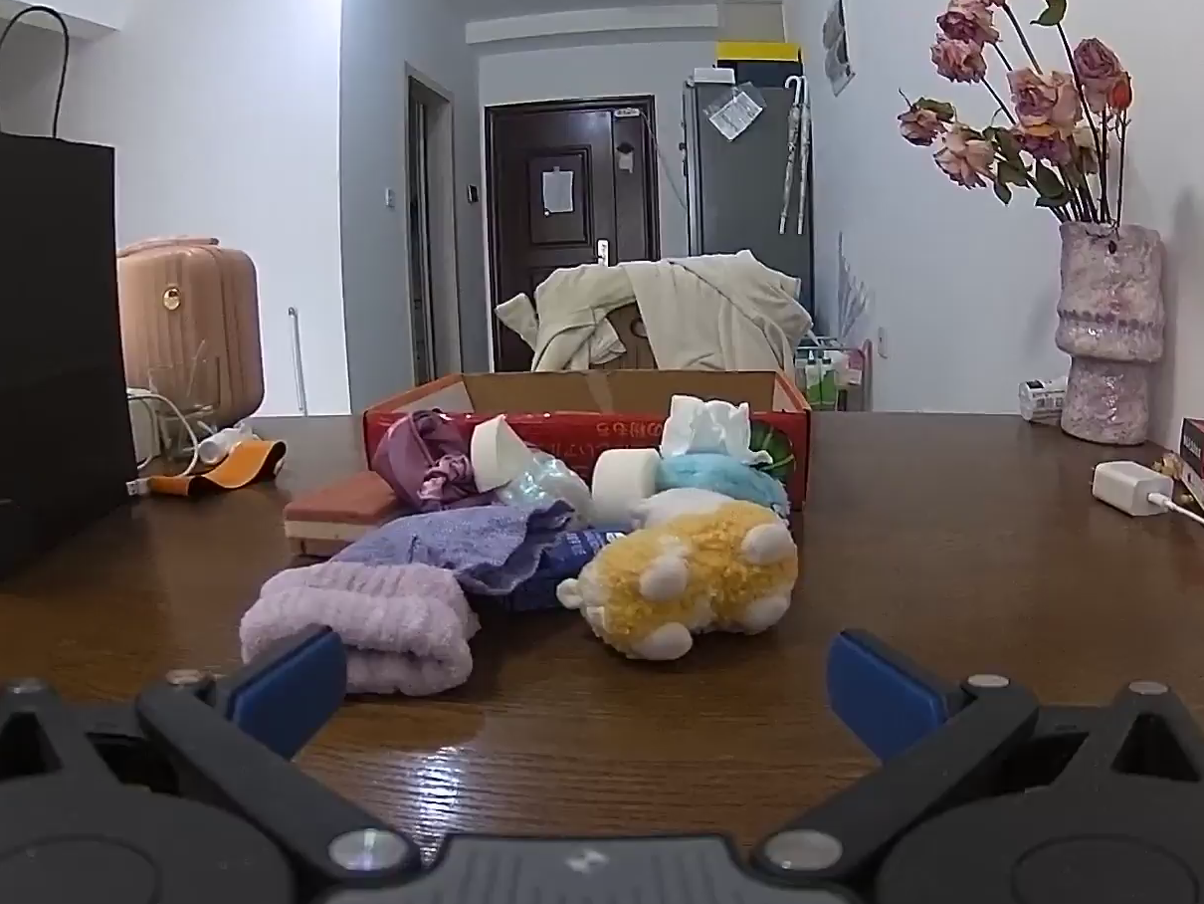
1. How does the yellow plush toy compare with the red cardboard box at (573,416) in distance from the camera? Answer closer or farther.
closer
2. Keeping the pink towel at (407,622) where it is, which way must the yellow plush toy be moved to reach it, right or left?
left
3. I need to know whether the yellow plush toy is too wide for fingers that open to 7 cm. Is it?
no
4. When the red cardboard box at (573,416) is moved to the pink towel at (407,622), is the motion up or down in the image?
down
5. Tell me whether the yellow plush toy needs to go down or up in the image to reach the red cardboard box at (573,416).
up
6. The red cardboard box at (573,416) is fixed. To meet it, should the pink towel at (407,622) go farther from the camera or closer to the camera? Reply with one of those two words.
farther
